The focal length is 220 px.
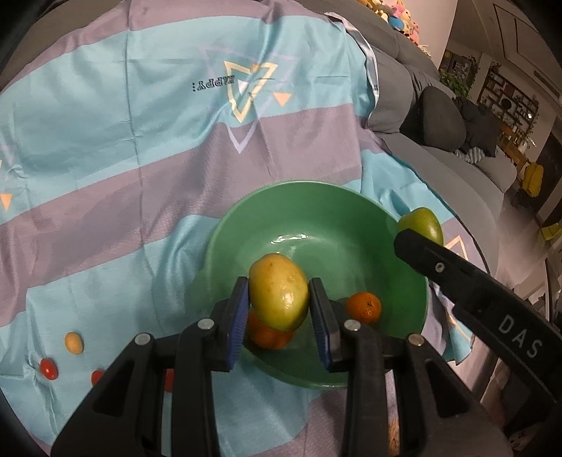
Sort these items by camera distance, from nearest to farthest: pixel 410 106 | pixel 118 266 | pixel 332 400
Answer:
pixel 332 400
pixel 118 266
pixel 410 106

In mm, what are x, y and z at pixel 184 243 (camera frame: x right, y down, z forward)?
(-104, 15, 215)

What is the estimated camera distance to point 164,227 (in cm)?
23.0

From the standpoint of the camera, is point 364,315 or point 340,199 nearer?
point 364,315

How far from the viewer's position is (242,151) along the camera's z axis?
346 millimetres

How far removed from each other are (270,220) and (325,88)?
0.316 m

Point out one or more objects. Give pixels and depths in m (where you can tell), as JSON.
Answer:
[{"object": "yellow-green fruit", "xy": [279, 295], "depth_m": 0.102}, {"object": "green bowl", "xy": [299, 210], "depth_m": 0.259}, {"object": "cloth", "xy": [140, 140], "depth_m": 0.276}, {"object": "small yellow fruit", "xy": [73, 343]}]

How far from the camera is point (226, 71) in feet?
0.988

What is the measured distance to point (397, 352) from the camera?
6.4 cm

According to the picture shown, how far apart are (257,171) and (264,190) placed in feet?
0.437

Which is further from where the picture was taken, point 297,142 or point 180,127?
point 297,142

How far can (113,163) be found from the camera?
26.4 cm

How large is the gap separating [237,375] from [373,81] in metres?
0.688

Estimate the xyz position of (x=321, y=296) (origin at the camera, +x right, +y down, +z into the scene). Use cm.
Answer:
(2.0, 3.2, 10.0)

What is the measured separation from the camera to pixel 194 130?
12.82 inches

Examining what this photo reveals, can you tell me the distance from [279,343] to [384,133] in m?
0.819

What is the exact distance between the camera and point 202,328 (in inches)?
2.91

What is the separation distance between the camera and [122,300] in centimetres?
19.2
